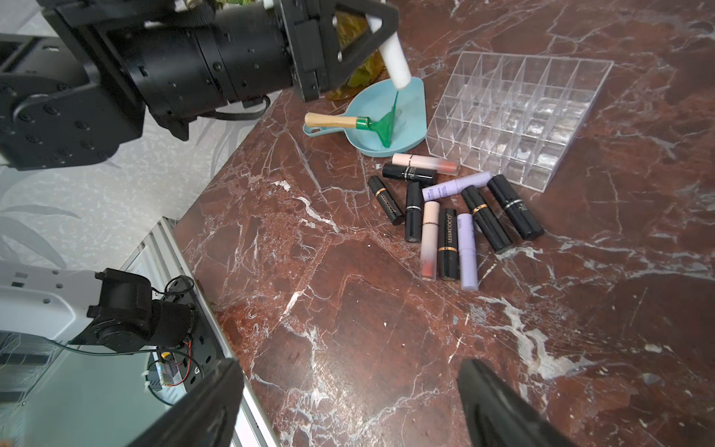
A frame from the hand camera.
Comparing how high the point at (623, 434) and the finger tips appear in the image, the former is lower.
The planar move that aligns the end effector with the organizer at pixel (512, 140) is 194mm to the right and 38mm up.
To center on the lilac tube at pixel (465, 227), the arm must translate right.
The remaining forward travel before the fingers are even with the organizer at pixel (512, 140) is 252mm.
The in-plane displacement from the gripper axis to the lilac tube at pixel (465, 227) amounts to 131mm to the right and 42mm down.
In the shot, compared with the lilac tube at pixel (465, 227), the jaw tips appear lower.
